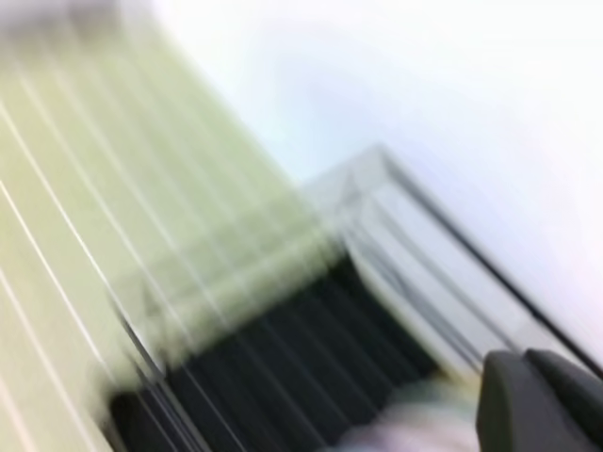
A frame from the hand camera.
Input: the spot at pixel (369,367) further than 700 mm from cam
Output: No
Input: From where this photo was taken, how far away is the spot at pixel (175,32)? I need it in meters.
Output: 0.682 m
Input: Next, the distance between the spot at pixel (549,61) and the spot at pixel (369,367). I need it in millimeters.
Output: 297 mm
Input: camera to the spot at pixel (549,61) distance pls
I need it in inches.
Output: 14.1 in
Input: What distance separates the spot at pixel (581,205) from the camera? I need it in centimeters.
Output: 38.4 cm
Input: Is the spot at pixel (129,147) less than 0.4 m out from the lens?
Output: No
